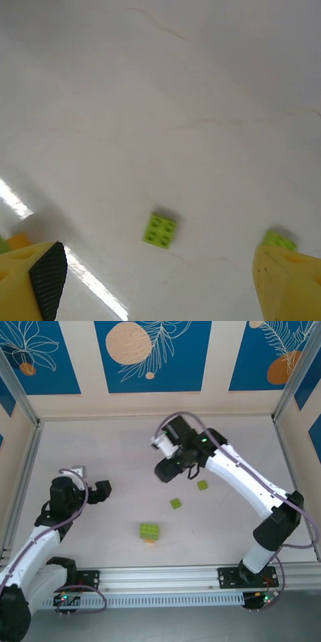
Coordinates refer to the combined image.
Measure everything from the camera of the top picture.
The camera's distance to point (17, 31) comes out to 12.5 inches.
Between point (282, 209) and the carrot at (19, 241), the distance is 12.2 inches.
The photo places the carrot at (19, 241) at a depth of 11.7 inches.
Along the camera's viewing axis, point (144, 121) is 12.6 inches out.
